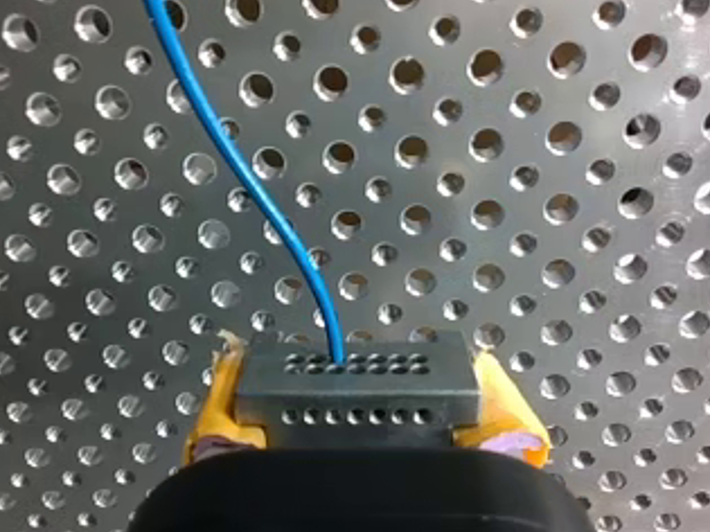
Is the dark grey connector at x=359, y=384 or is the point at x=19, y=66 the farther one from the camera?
the point at x=19, y=66
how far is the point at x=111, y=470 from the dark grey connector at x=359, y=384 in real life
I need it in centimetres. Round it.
16 centimetres
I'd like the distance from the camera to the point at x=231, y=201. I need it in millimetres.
197 millimetres
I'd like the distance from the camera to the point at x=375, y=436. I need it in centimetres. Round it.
12 centimetres
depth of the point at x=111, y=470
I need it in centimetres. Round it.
24 centimetres
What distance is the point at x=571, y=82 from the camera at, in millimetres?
178 millimetres
